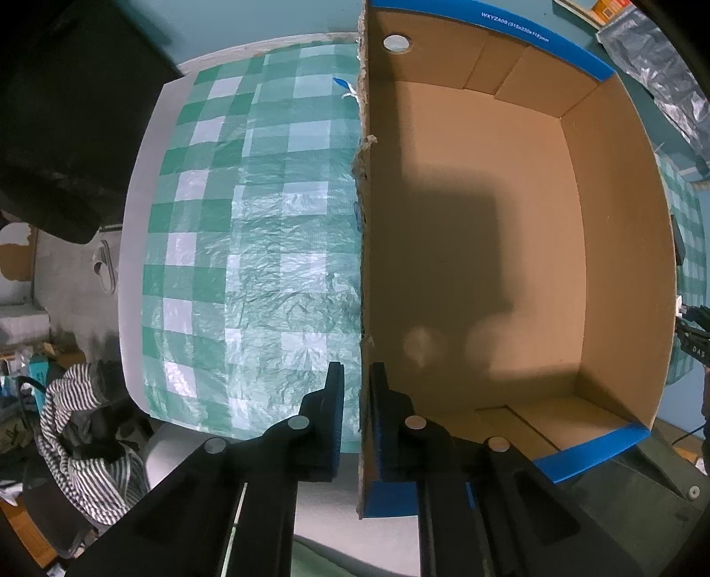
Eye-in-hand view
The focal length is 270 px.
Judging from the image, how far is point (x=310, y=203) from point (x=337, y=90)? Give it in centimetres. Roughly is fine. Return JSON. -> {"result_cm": 12}
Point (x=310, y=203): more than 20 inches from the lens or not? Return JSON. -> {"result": false}
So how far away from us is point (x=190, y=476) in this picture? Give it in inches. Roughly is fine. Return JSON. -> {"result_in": 2}
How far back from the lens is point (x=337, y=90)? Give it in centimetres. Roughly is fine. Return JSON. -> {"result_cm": 20}
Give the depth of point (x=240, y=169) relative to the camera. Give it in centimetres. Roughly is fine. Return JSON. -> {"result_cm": 20}
